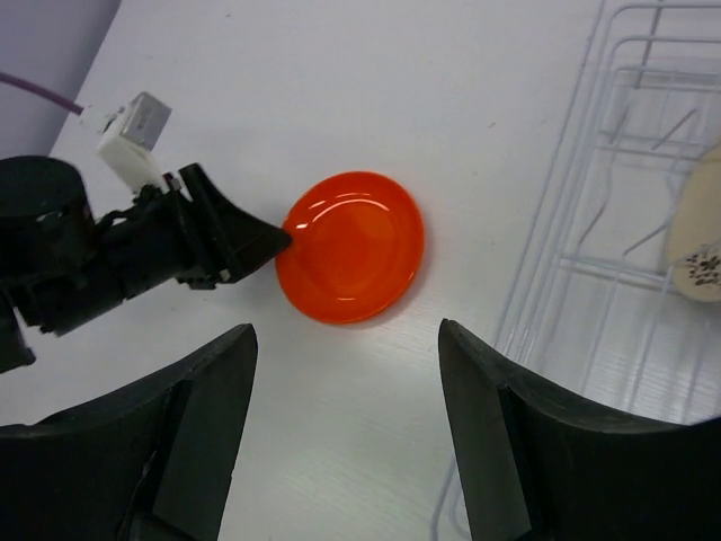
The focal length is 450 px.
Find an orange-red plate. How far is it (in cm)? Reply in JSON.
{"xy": [352, 259], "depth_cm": 42.5}
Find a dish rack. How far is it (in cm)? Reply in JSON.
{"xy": [597, 318], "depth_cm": 34.0}
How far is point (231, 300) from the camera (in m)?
0.469
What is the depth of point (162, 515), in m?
0.079
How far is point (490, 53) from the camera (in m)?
0.437
